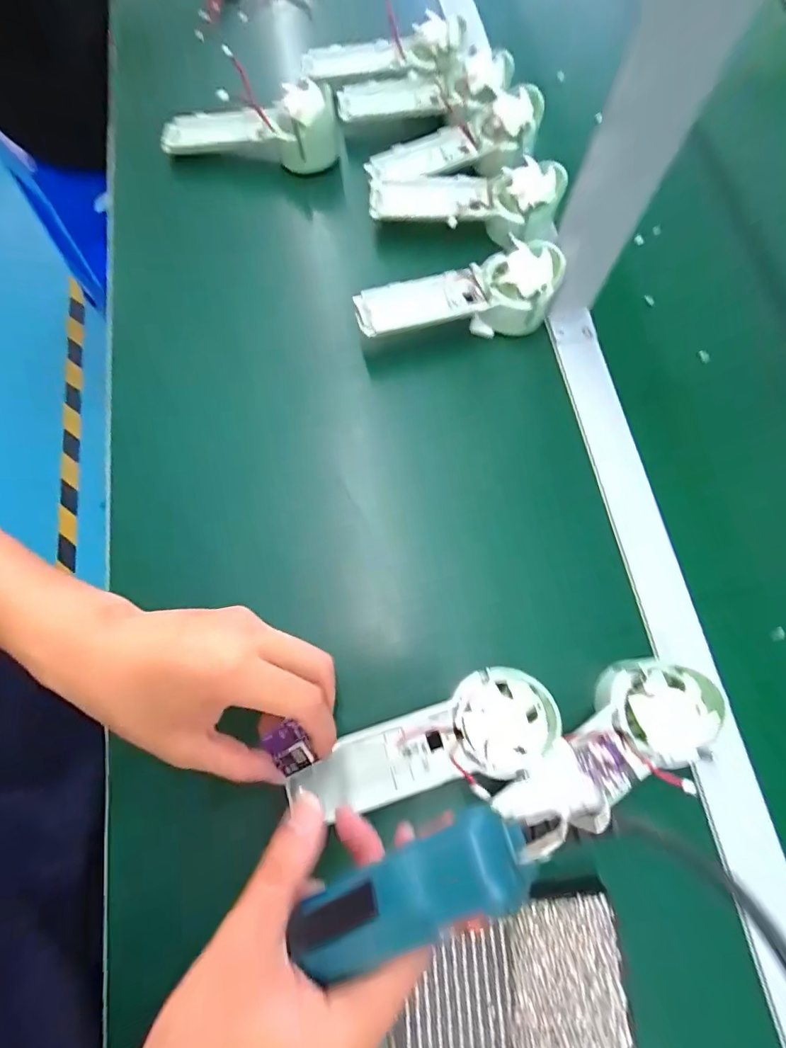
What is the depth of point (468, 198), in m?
0.42
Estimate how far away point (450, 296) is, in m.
0.39
